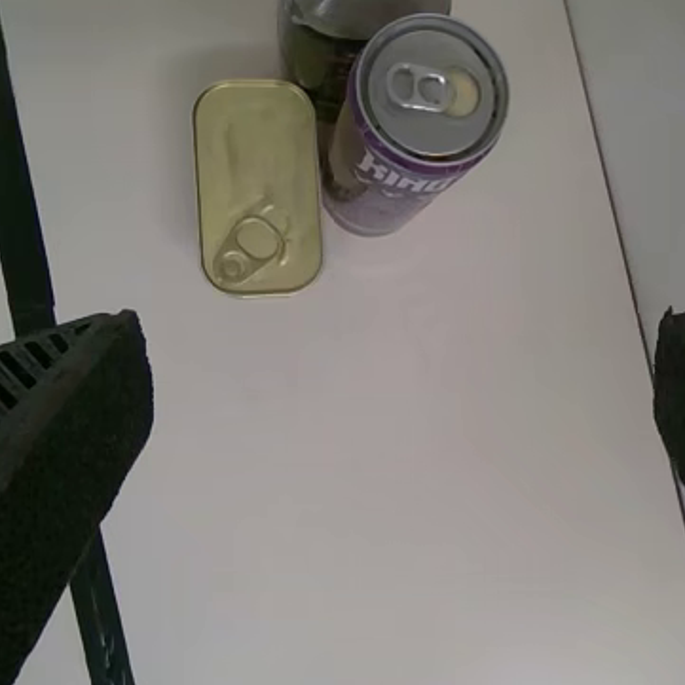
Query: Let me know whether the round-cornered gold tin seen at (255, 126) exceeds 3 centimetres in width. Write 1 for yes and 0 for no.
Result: 1
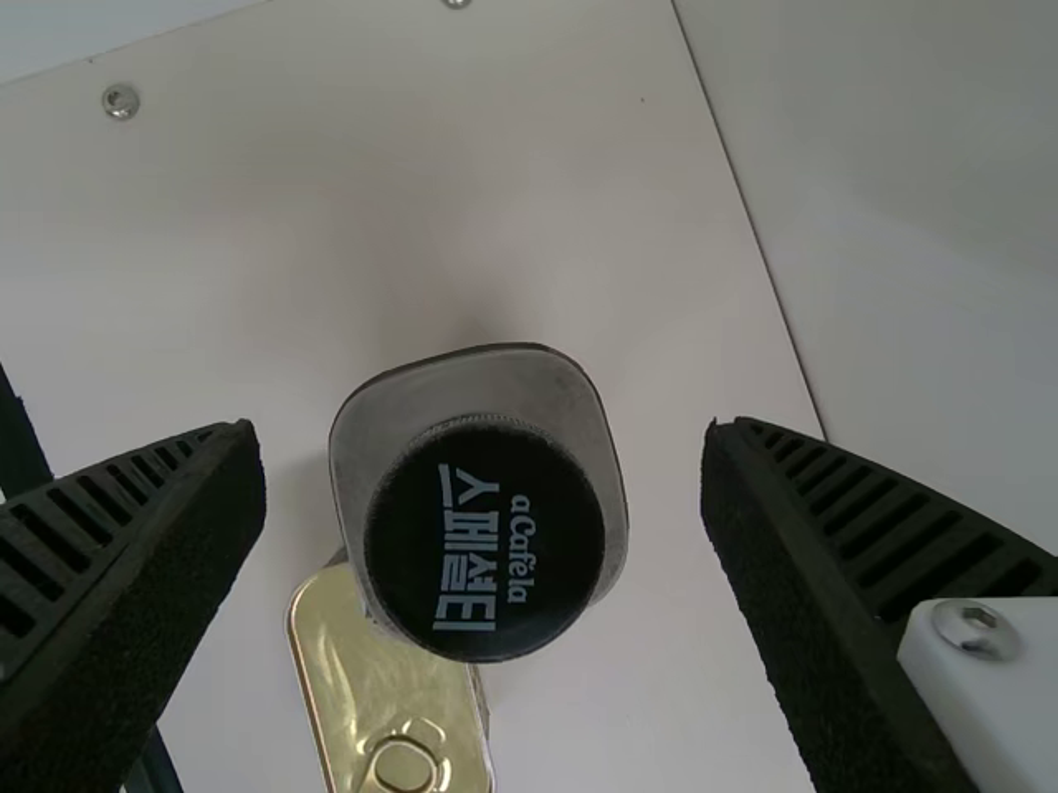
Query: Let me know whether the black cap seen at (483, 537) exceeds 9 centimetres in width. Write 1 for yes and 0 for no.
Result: 0
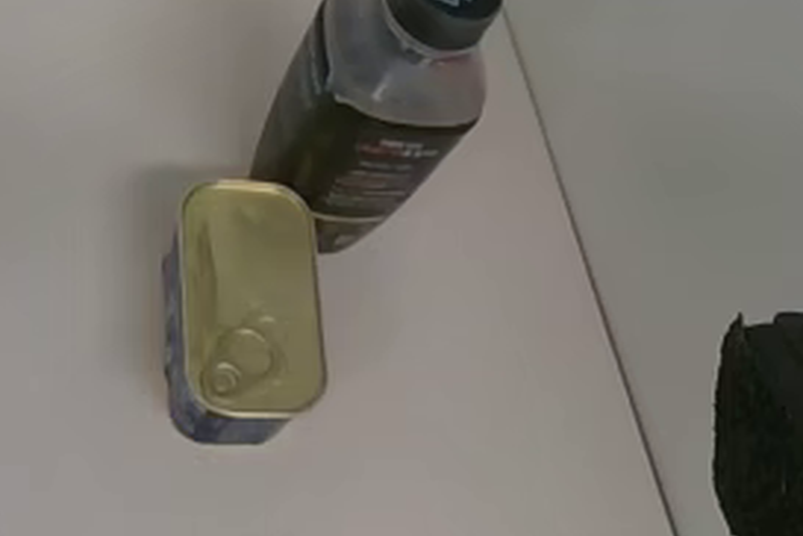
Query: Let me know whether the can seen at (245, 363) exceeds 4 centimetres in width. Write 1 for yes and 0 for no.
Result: 1
